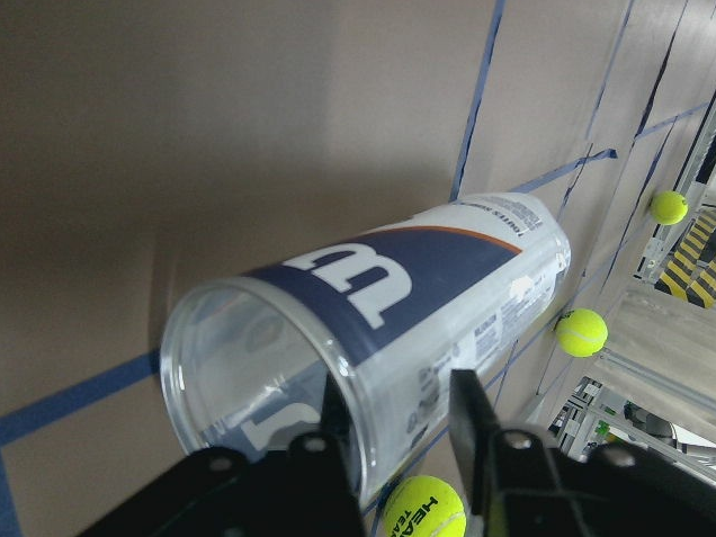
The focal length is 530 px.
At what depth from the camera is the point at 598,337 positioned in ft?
2.284

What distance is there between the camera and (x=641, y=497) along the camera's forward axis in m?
0.093

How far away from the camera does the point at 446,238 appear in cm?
19.8

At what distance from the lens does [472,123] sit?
283 mm

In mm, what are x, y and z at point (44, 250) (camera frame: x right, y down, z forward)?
(-77, -4, 130)

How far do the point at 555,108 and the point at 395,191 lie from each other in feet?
0.639

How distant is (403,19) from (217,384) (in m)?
0.151

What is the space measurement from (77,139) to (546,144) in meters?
0.345

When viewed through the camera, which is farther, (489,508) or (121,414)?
(121,414)

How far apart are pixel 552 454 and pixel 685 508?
0.079 ft

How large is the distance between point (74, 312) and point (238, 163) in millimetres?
64

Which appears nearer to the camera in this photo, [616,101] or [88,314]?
[88,314]

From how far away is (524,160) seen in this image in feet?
1.210

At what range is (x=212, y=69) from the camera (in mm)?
146

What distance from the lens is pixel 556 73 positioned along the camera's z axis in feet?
1.153

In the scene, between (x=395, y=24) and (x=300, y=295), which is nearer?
(x=300, y=295)

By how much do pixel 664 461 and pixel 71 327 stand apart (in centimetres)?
14.6

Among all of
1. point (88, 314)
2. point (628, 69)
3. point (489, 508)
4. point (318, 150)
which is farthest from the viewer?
point (628, 69)

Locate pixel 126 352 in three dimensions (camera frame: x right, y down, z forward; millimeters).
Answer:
(-71, 26, 162)

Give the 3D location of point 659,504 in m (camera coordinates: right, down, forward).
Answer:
(0.052, 0.041, 0.090)

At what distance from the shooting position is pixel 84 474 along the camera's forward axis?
16.9 centimetres

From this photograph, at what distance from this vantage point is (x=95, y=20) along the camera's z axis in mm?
118

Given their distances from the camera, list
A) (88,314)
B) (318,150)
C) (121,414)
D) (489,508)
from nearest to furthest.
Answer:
(489,508), (88,314), (121,414), (318,150)
